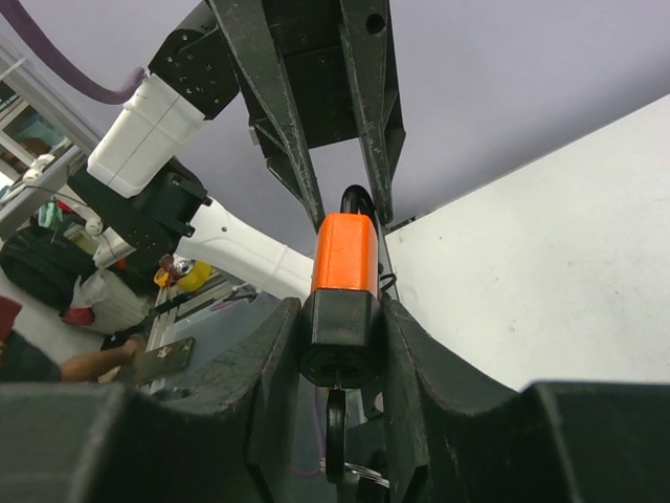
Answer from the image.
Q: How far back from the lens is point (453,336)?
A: 0.619 meters
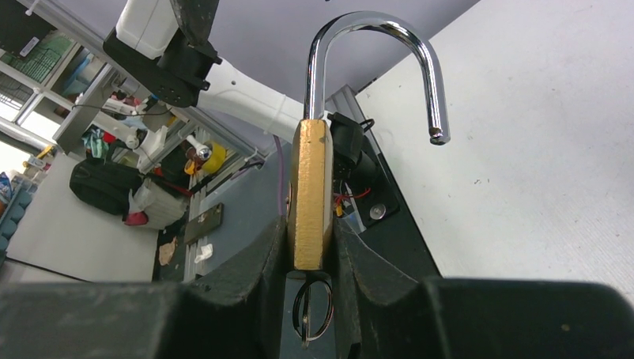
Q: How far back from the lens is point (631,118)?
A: 0.420 meters
